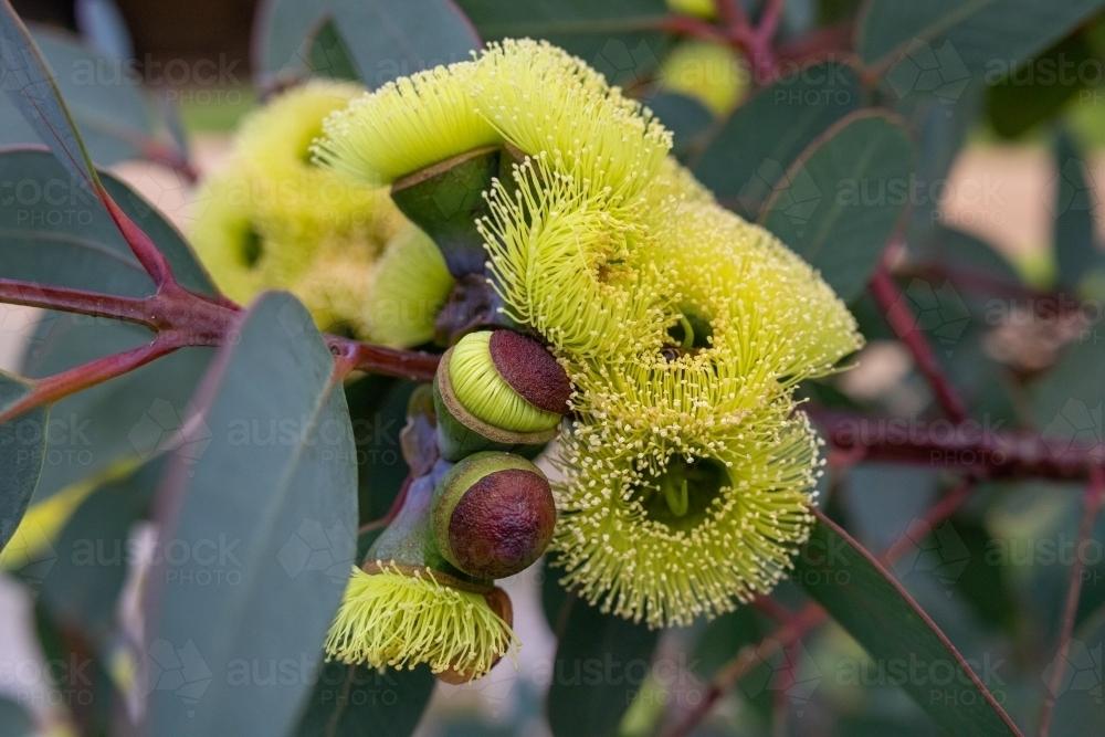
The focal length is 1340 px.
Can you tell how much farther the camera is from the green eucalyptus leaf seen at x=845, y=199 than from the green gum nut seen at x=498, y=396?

5.4 cm

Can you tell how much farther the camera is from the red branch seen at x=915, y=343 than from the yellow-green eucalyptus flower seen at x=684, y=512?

7.9 cm

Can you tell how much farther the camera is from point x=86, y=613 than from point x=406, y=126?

11.9 cm

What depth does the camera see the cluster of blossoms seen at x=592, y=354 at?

20.1 cm

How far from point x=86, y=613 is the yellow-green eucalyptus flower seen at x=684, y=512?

18.1 cm

